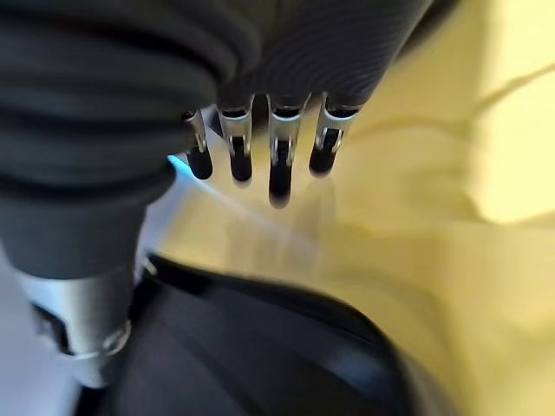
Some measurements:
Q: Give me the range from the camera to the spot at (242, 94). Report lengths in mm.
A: About 80 millimeters.
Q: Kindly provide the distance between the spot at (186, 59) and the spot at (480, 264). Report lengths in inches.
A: About 9 inches apart.
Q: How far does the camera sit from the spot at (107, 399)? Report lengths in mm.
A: Looks like 194 millimeters.
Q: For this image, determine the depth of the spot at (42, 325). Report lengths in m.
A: It's about 0.13 meters away.
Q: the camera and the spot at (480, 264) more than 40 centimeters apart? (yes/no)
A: no
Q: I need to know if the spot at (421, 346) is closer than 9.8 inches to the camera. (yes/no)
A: yes
